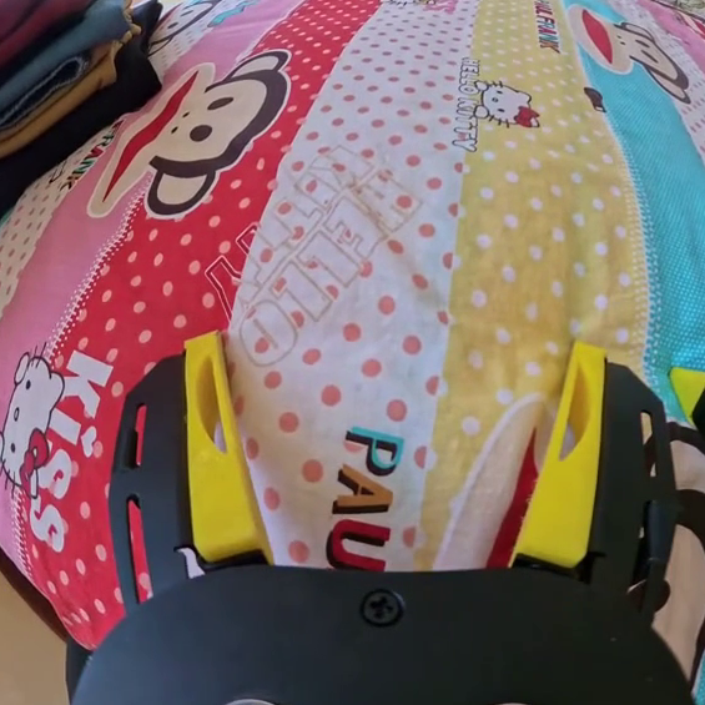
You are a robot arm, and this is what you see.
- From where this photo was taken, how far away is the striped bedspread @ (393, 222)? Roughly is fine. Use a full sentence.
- From the lens, the striped bedspread @ (393, 222) is about 6 inches away.
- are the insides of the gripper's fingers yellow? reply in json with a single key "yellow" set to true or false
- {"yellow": true}
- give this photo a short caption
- gripper over a colorful cartoon bedspread
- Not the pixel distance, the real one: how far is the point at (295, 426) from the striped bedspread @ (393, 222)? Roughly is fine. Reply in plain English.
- Straight-line distance, the point at (295, 426) to the striped bedspread @ (393, 222): 4 inches.
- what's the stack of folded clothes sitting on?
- the bed
